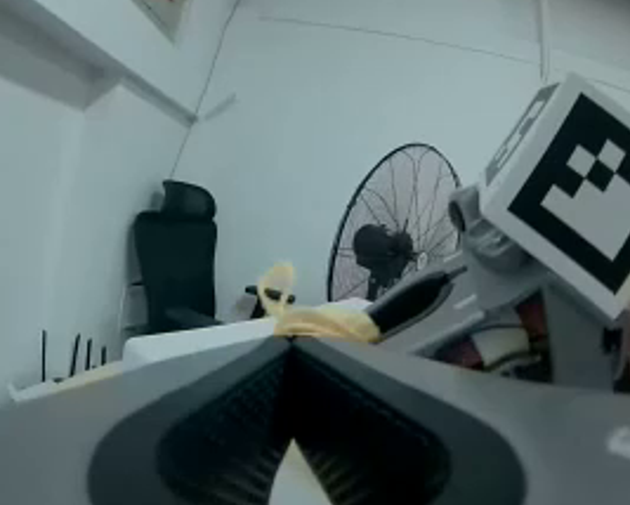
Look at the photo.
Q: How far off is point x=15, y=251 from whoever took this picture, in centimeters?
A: 83.1cm
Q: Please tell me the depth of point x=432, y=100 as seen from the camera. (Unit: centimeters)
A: 162.3cm
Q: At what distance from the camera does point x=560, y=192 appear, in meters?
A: 0.113m
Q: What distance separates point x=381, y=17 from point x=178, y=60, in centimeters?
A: 108.0cm
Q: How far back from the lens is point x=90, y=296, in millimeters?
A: 1143mm
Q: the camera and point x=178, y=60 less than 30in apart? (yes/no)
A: No
